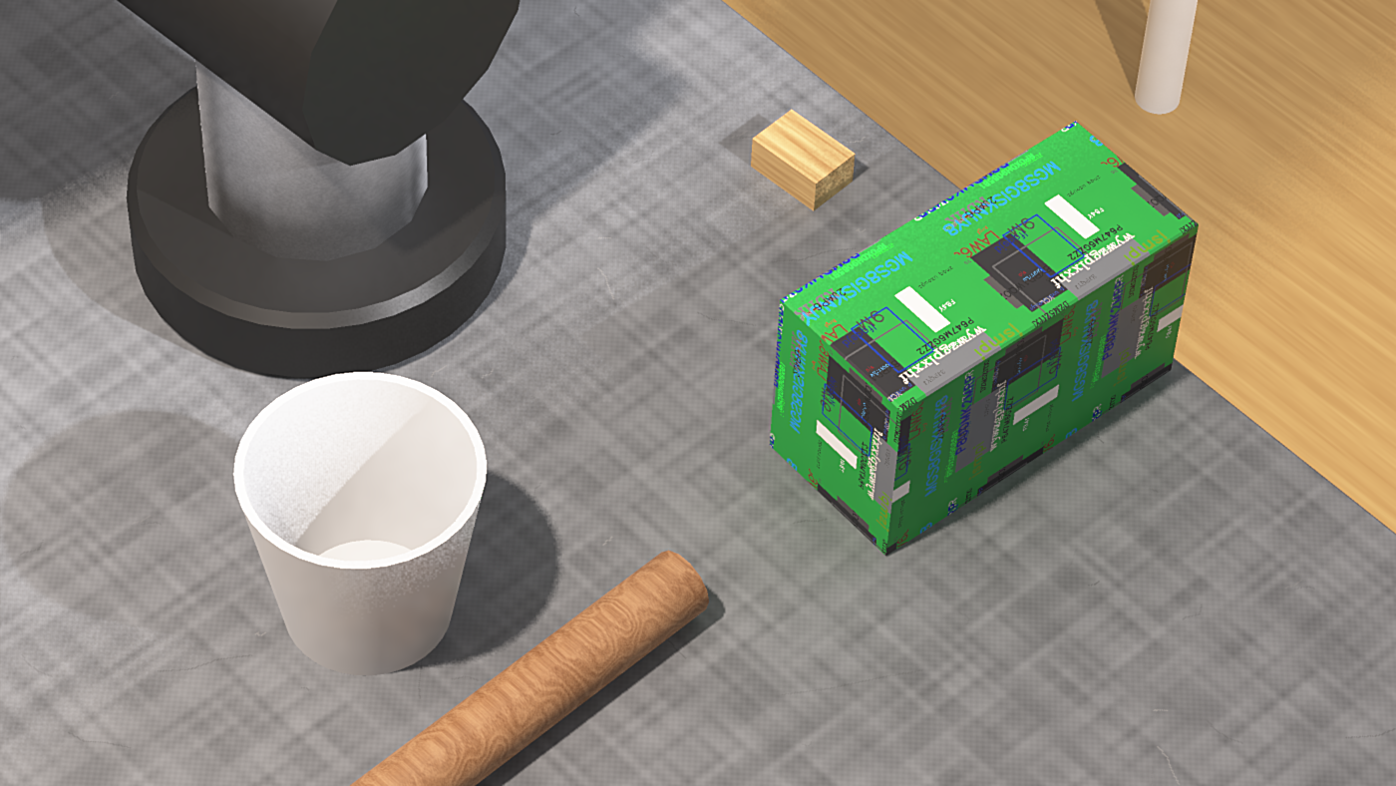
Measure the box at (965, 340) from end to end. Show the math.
Real span ≈ 16.5 cm
Endpoints: (784, 459), (1175, 204)
Apparent span = sqrt((1175 - 784)^2 + (459 - 204)^2) = 467 px
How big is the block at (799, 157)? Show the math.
Real span ≈ 3.7 cm
Endpoints: (762, 131), (842, 188)
Apparent span = sqrt((842 - 762)^2 + (188 - 131)^2) = 98 px
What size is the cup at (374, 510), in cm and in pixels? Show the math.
Real span ≈ 10.1 cm
Endpoints: (325, 377), (428, 652)
Apparent span = sqrt((428 - 325)^2 + (652 - 377)^2) = 294 px
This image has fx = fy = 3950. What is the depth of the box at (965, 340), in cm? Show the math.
Distance = focal length * real span / apparent span = 3950 * 16.5 / 467 = 139.6 cm
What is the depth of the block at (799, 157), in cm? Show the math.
Distance = focal length * real span / apparent span = 3950 * 3.7 / 98 = 149.1 cm
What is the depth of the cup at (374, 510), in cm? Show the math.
Distance = focal length * real span / apparent span = 3950 * 10.1 / 294 = 135.7 cm
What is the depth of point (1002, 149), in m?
2.424
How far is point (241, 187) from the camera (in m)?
1.406
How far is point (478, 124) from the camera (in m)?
1.471
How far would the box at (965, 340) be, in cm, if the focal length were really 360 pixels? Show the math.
Distance = focal length * real span / apparent span = 360 * 16.5 / 467 = 12.7 cm
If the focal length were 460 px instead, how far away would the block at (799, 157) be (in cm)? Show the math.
Distance = focal length * real span / apparent span = 460 * 3.7 / 98 = 17.4 cm
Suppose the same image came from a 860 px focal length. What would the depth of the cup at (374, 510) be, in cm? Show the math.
Distance = focal length * real span / apparent span = 860 * 10.1 / 294 = 29.5 cm
